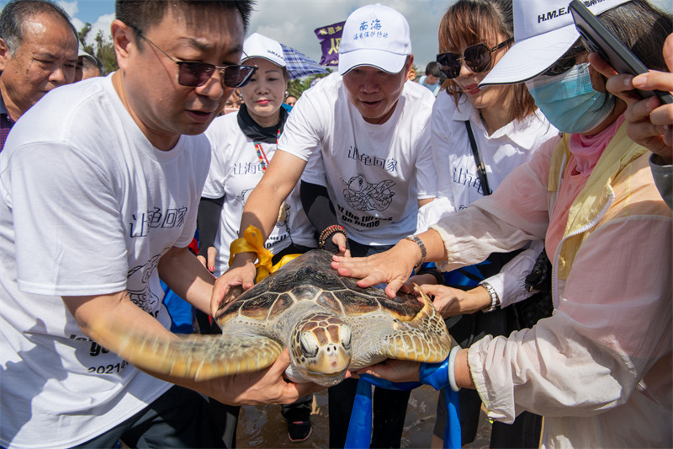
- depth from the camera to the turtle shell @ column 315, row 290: 0.968 m
